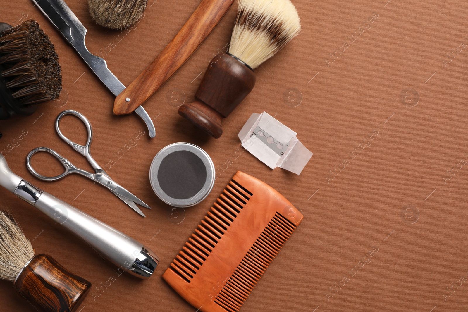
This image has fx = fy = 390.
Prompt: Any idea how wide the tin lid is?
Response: Around 1.9 in

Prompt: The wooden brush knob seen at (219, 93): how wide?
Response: Around 1.2 in

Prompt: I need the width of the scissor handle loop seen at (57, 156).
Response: Around 0.9 in

